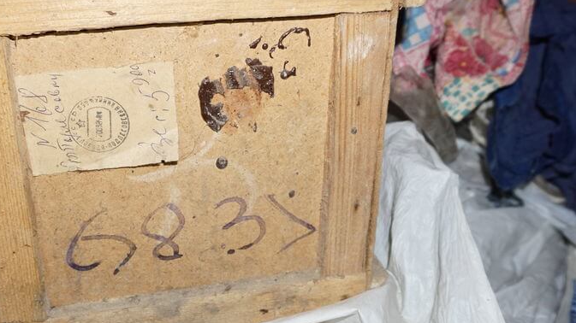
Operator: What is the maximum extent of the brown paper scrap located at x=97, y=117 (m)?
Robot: Approximately 0.080 m.
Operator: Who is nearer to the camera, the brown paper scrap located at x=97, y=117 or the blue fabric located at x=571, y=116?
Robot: The brown paper scrap.
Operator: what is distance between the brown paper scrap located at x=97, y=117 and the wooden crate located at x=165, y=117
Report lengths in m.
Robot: Approximately 0.035 m.
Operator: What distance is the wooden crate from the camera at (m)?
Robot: Approximately 0.439 m.
